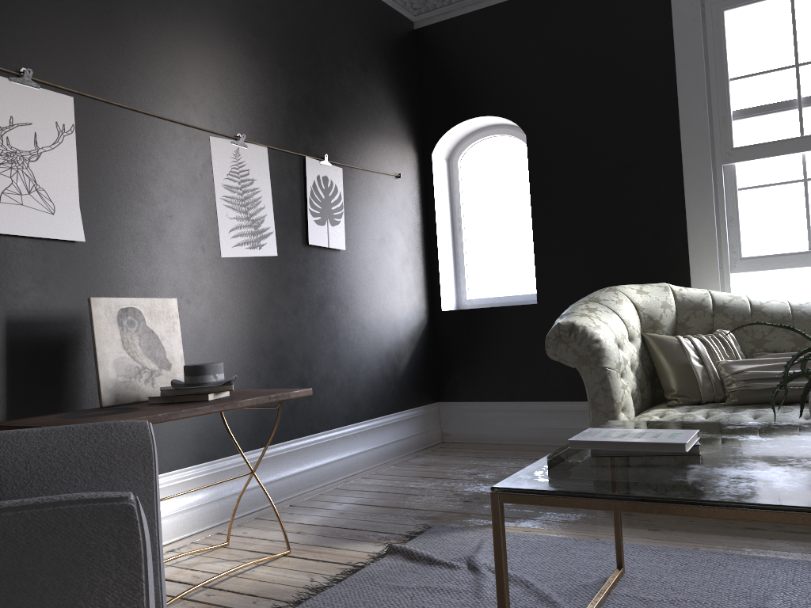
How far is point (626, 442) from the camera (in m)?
1.916
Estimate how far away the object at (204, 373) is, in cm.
290.6
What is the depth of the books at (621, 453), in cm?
198.3
